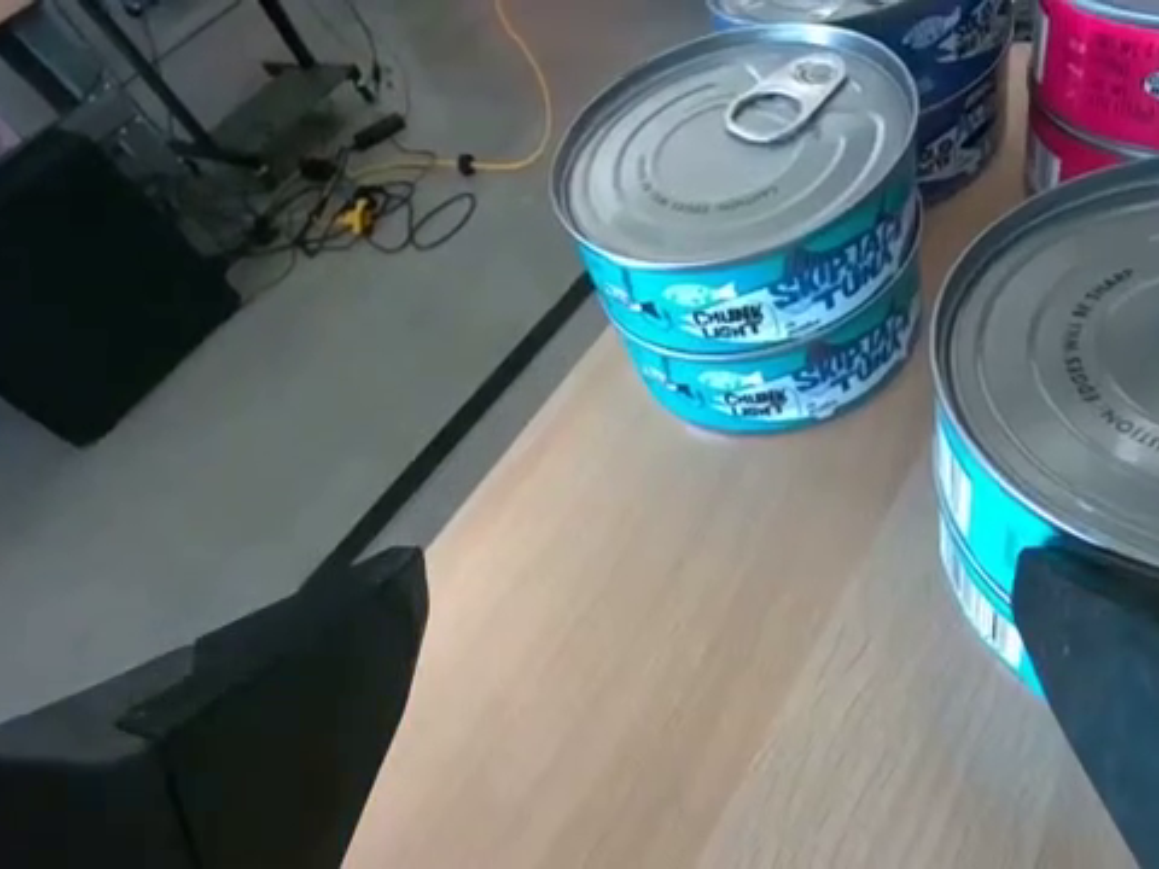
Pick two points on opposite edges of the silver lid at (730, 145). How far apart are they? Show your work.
True size ≈ 8.2 cm
Opposite edges: (554, 188), (916, 101)
Size in the image = √((916 − 554)² + (188 − 101)²) = 372 px
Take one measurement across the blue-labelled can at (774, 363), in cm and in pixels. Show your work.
True size ≈ 6.7 cm
Opposite edges: (654, 394), (914, 329)
Size in the image = √((914 − 654)² + (394 − 329)²) = 268 px
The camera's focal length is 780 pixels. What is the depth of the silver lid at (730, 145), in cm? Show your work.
Distance = focal length × true size / size in the image = 780 × 8.2 / 372 = 17.2 cm
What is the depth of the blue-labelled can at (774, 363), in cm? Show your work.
Distance = focal length × true size / size in the image = 780 × 6.7 / 268 = 19.5 cm
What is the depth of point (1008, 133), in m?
0.239
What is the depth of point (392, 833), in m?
0.170
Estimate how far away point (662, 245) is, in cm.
16.5
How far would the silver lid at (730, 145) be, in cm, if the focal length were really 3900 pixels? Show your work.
Distance = focal length × true size / size in the image = 3900 × 8.2 / 372 = 86.0 cm
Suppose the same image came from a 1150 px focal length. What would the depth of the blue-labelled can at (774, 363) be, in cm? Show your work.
Distance = focal length × true size / size in the image = 1150 × 6.7 / 268 = 28.8 cm
